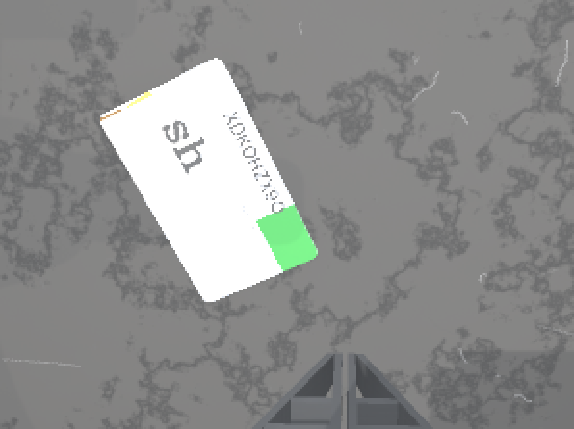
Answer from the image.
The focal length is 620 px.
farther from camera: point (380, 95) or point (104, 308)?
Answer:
Point (104, 308).
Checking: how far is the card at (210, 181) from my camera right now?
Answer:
10.0 inches.
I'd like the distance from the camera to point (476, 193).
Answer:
9.5 inches.
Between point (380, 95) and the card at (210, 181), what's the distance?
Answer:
2.9 inches.
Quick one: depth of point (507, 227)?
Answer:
9.6 inches.
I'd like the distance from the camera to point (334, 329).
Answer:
10.5 inches.
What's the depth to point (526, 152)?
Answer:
9.2 inches.
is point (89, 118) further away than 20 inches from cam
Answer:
Nope.
